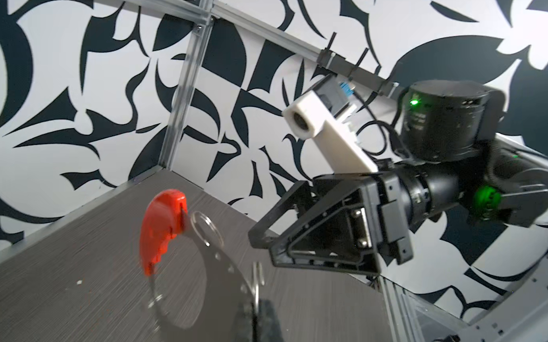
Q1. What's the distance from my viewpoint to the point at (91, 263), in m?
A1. 0.448m

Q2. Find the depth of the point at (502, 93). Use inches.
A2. 9.1in

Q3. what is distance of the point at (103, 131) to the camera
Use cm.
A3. 53.0cm

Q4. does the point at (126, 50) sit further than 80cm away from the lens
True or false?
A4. False

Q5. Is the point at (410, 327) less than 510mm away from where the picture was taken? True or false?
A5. False

